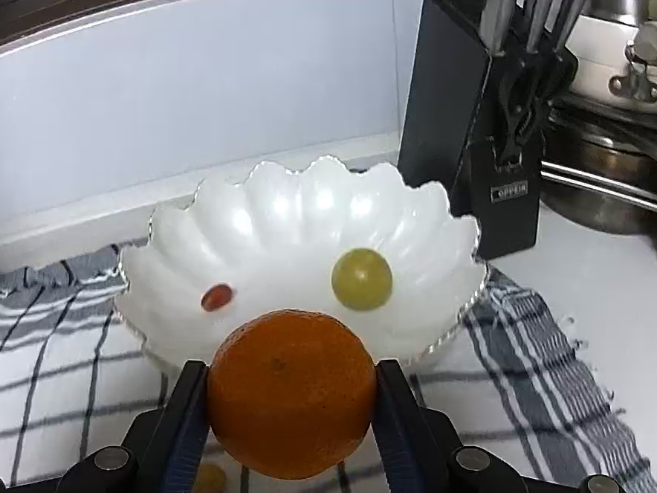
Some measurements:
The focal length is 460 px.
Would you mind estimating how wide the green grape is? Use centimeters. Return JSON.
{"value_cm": 4.7}

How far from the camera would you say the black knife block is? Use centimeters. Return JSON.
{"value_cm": 35.2}

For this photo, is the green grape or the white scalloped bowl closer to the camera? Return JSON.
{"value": "green grape"}

